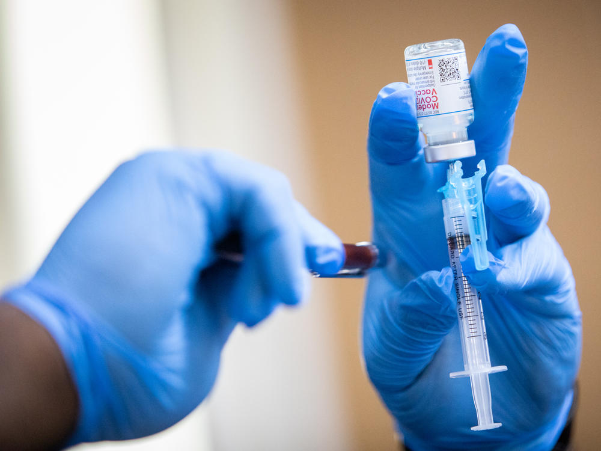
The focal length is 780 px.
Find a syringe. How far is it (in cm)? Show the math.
Position in the image: (465, 294)
Edge pixels: (460, 162), (482, 429)
Size in pixels = sqrt((482 - 460)^2 + (429 - 162)^2) = 268 px
True size ≈ 10.4 cm
Distance = focal length * true size / size in pixels = 780 * 10.4 / 268 = 30.3 cm
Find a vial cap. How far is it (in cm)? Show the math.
Position in the image: (449, 151)
Edge pixels: (424, 155), (475, 147)
Size in pixels = sqrt((475 - 424)^2 + (155 - 147)^2) = 52 px
True size ≈ 2.0 cm
Distance = focal length * true size / size in pixels = 780 * 2.0 / 52 = 30.0 cm
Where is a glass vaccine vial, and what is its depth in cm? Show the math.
Position in the image: (442, 98)
Edge pixels: (434, 42), (451, 159)
Size in pixels = sqrt((451 - 434)^2 + (159 - 42)^2) = 118 px
True size ≈ 4.5 cm
Distance = focal length * true size / size in pixels = 780 * 4.5 / 118 = 29.7 cm
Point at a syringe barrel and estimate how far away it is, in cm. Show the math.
Position in the image: (465, 290)
Edge pixels: (449, 199), (478, 367)
Size in pixels = sqrt((478 - 449)^2 + (367 - 199)^2) = 170 px
True size ≈ 6.8 cm
Distance = focal length * true size / size in pixels = 780 * 6.8 / 170 = 31.2 cm
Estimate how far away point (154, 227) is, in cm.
25.2
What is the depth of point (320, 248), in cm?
26.9
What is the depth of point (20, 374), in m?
0.23
